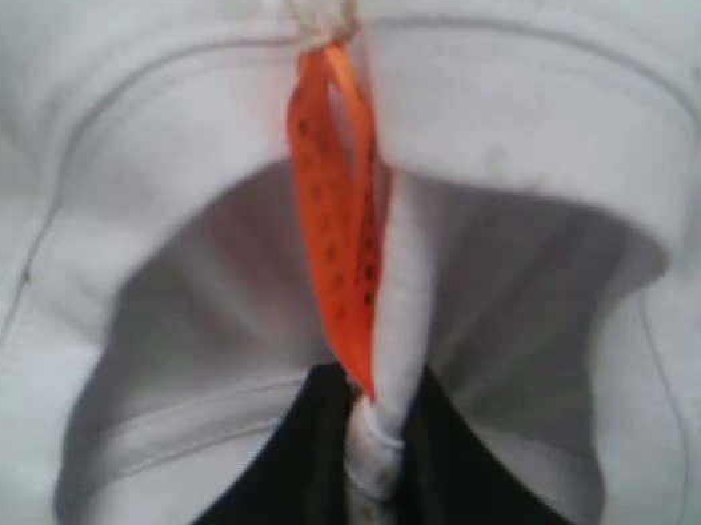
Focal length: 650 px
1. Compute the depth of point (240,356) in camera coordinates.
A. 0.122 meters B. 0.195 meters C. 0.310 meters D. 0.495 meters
A
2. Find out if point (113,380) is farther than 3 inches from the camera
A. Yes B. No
A
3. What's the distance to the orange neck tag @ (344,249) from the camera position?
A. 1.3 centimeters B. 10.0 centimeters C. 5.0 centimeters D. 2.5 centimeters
B
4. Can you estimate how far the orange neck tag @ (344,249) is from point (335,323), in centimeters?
1.2 centimeters
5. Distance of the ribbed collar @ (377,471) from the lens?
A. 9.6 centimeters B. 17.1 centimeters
A
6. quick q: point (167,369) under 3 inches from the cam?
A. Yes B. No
B
